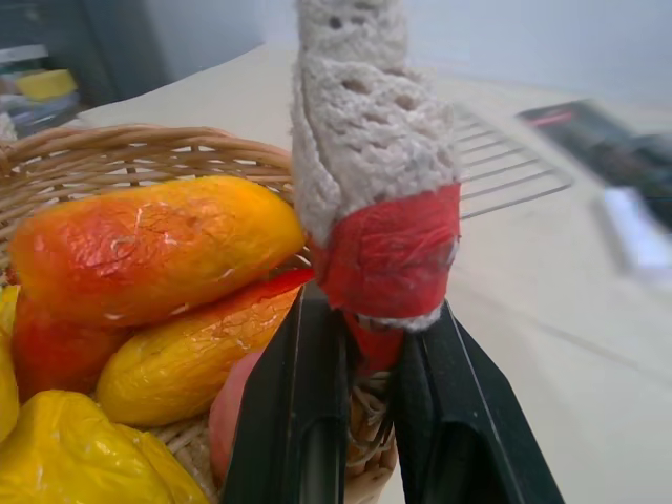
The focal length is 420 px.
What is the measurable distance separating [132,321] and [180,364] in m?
0.02

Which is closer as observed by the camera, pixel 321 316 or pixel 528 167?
pixel 321 316

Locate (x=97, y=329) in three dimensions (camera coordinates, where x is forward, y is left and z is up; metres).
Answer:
(0.159, 0.090, -0.030)

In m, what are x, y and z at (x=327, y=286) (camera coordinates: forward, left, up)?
(0.063, 0.001, -0.005)

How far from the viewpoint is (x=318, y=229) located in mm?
61

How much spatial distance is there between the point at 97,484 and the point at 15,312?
0.08 meters

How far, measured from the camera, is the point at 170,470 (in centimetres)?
14.6

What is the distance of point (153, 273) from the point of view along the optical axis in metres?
0.15

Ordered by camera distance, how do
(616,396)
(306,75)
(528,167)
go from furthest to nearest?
1. (528,167)
2. (616,396)
3. (306,75)

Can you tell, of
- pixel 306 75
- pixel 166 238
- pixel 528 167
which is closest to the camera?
pixel 306 75

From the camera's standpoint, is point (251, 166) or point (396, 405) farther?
point (251, 166)

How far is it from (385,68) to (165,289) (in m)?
0.12

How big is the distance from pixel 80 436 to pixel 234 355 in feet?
0.19

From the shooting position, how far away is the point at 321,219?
60 mm

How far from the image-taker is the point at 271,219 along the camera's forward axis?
171mm

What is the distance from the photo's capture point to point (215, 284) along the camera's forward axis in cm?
16.1

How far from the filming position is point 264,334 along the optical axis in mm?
165

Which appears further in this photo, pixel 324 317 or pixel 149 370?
pixel 149 370

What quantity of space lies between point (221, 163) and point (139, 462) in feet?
0.44

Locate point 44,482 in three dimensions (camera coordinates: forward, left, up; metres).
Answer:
(0.122, 0.085, -0.069)

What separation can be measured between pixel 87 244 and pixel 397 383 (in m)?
0.12

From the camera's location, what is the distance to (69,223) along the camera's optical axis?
0.14 meters

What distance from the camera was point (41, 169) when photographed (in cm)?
20.4
